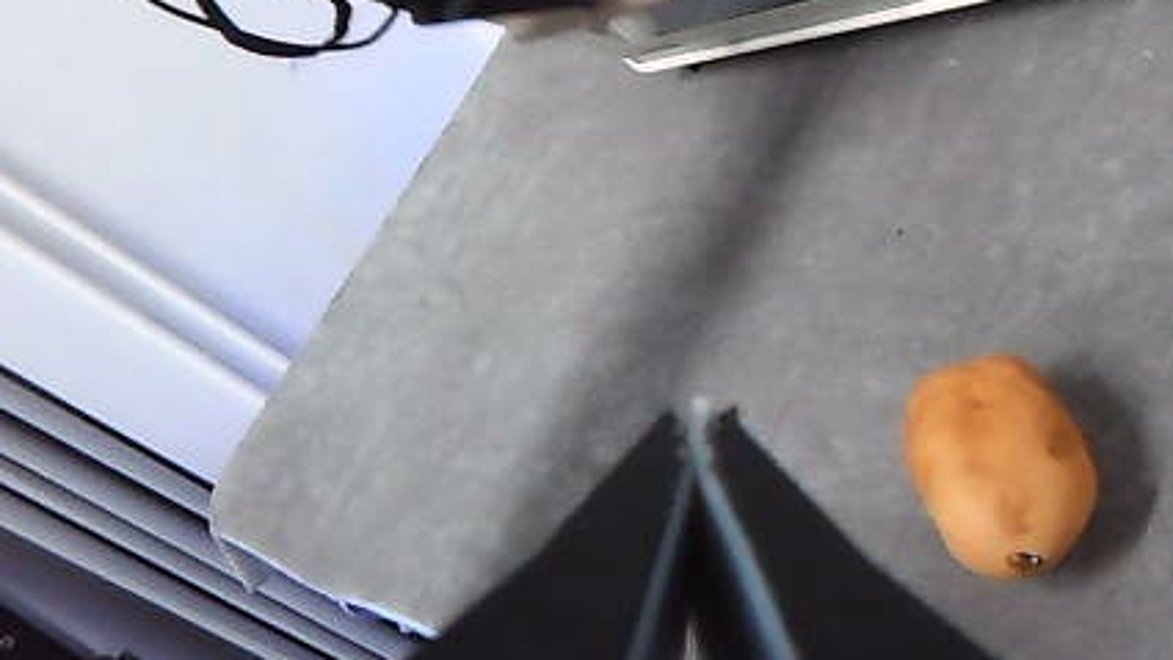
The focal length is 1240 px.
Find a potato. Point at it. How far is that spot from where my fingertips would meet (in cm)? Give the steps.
Where the fingertips would meet: at (705, 437), depth ~ 13.4 cm
Potato: at (1000, 462), depth ~ 43.0 cm
Forward = object depth - fingertip depth = 43.0 - 13.4 = 29.6 cm
Right of the fingertips ~ 10.1 cm
Down from the fingertips ~ 6.6 cm
Straight-line distance = sqrt(forward**2 + right**2 + down**2) = sqrt(29.6**2 + 10.1**2 + 6.6**2) = 32.0 cm
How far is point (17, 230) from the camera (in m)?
1.39
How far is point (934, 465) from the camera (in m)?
0.45
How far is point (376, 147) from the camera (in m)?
1.64
